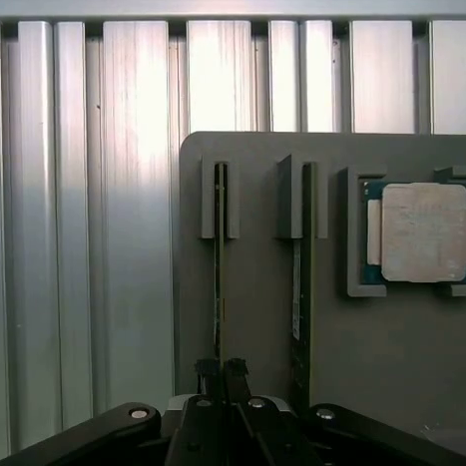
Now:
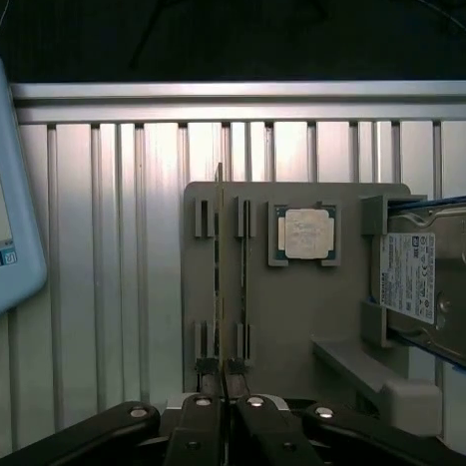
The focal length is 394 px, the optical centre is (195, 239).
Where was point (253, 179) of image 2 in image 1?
[312, 129]
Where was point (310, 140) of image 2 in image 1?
[418, 58]
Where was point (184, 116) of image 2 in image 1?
[180, 8]
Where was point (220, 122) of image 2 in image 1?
[248, 20]
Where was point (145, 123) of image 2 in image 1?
[105, 22]
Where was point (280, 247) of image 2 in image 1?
[372, 260]
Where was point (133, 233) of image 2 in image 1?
[82, 232]
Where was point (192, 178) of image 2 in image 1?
[194, 128]
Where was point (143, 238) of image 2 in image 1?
[102, 244]
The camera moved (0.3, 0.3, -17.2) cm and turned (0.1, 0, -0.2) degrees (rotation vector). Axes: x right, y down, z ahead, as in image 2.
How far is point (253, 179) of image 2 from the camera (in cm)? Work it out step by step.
Match in image 1: (312, 129)
Lens distortion: small
Without the rotation = (312, 129) rotated by (-0.1, 0, 0.2) degrees = (312, 130)
Shift in x = 312 - 253 = 59 px
Pixels from centre = 312 - 195 = 117 px
Depth = (focal length × move right - pixels from centre × move ahead) / shift = (394 × 0.3 - 117 × (-17.2)) / 59 = (118.2 - (-2012.4)) / 59 = 2130.6 / 59 = 36.1 cm
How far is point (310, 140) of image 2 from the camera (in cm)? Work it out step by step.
Match in image 1: (418, 58)
Lens distortion: small
Without the rotation = (418, 58) rotated by (-0.1, 0, 0.2) degrees = (418, 60)
Shift in x = 418 - 310 = 108 px
Pixels from centre = 418 - 195 = 223 px
Depth = (focal length × move right - pixels from centre × move ahead) / shift = (394 × 0.3 - 223 × (-17.2)) / 108 = (118.2 - (-3835.6)) / 108 = 3953.8 / 108 = 36.6 cm
